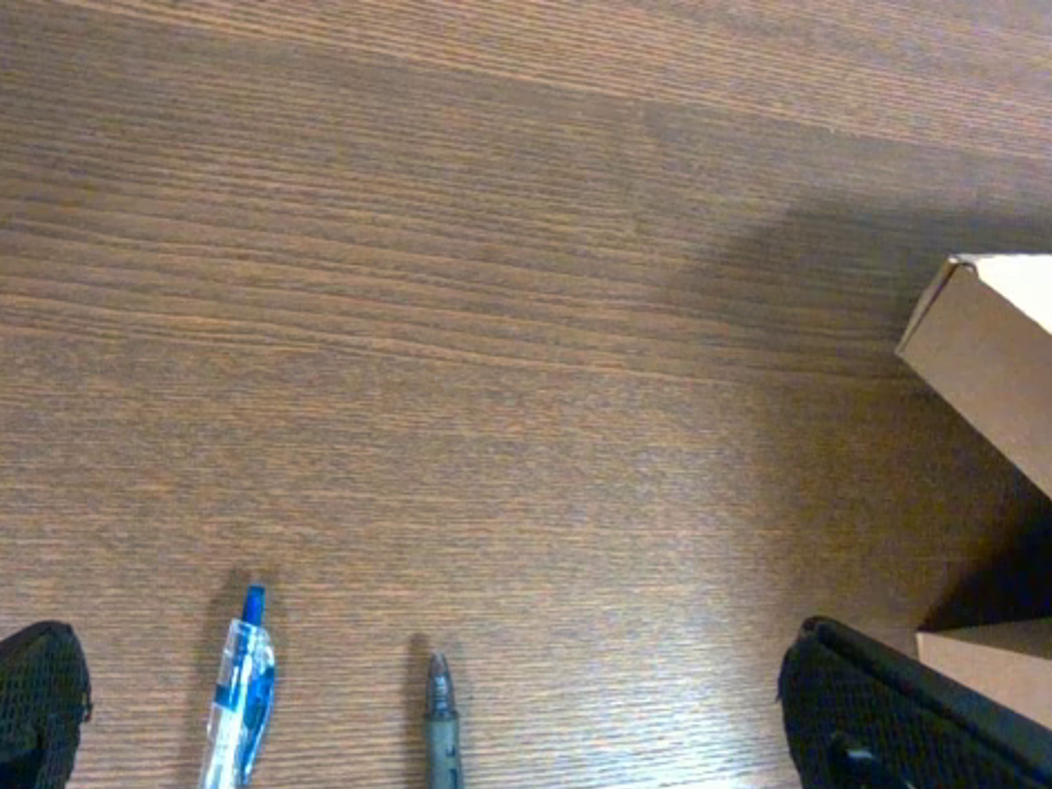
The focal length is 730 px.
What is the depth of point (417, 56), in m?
0.25
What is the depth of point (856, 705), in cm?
7.9
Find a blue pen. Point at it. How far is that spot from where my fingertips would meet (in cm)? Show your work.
Where the fingertips would meet: pixel (439, 659), depth ≈ 9.5 cm
Blue pen: pixel (244, 705), depth ≈ 20.3 cm
Ahead = object depth - fingertip depth = 20.3 - 9.5 = 10.8 cm
Right of the fingertips ≈ -5.6 cm
Down from the fingertips ≈ 5.1 cm
Distance = √(ahead² + right² + down²) = √(10.8² + (-5.6)² + 5.1²) = 13.2 cm
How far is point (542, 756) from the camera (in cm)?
22.7
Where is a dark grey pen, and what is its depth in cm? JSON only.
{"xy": [440, 721], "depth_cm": 21.7}
